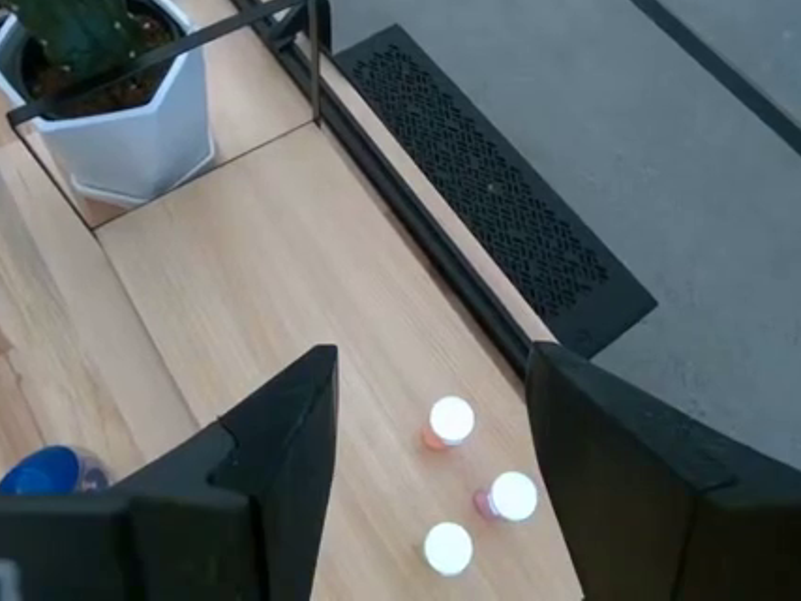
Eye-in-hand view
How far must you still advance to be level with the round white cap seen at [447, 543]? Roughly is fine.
About 16cm

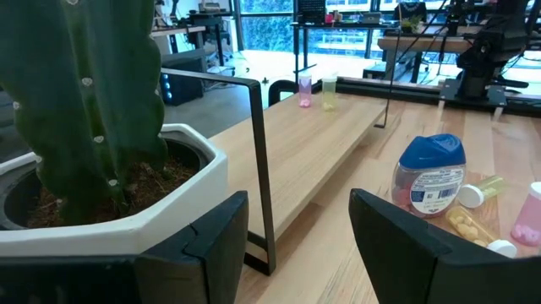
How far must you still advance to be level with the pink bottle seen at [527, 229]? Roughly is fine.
About 14cm

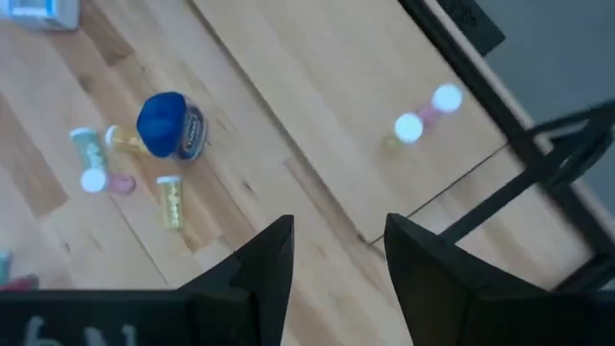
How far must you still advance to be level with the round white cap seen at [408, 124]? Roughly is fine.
About 19cm

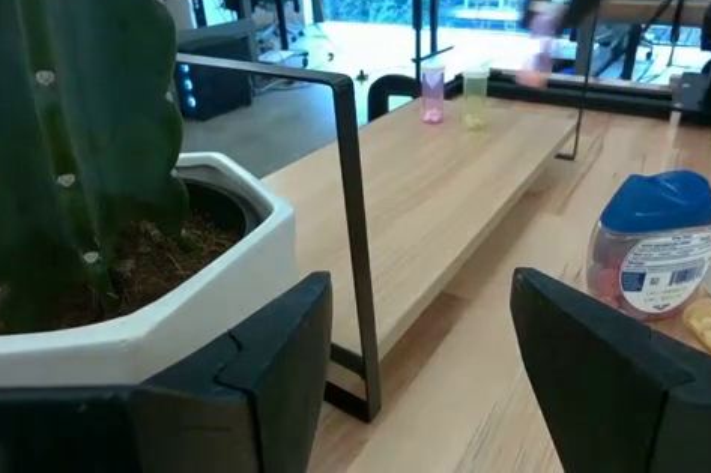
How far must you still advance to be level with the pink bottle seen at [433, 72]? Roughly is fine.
About 44cm

